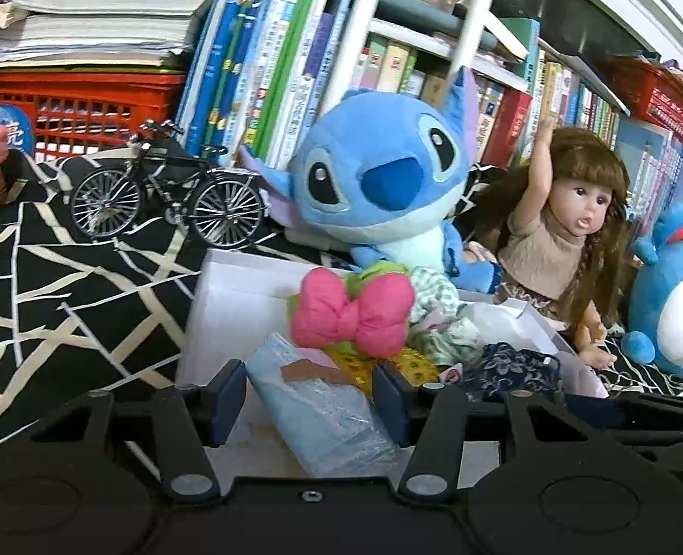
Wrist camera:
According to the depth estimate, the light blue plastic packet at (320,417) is 13.4 centimetres from the camera.
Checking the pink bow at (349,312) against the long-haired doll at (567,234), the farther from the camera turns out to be the long-haired doll.
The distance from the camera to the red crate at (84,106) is 28.6 centimetres.
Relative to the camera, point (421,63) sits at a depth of 39.6 centimetres.
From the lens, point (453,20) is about 34.4 centimetres away.
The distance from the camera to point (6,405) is 14.0 centimetres.
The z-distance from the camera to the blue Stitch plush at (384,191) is 28.6 centimetres.
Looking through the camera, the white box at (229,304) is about 27.2 centimetres away.
